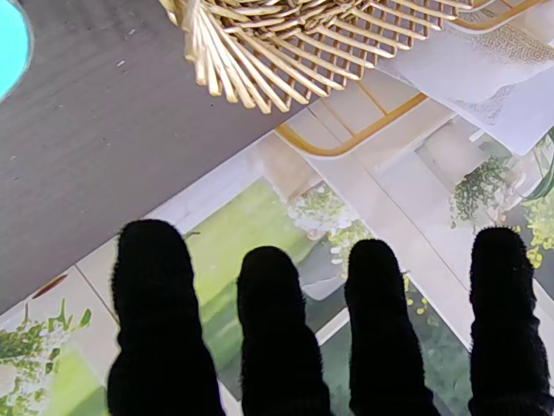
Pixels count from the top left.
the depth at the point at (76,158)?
33.4cm
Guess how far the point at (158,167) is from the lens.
42.5cm
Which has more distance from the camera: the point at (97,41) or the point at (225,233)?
The point at (225,233)
